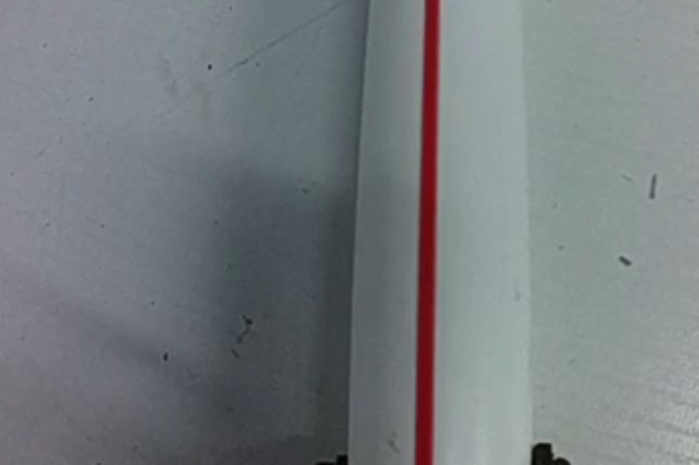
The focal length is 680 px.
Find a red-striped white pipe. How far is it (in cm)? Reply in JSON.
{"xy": [439, 387], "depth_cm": 8.7}
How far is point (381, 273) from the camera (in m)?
0.097
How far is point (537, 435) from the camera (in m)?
0.097
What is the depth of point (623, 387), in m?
0.098
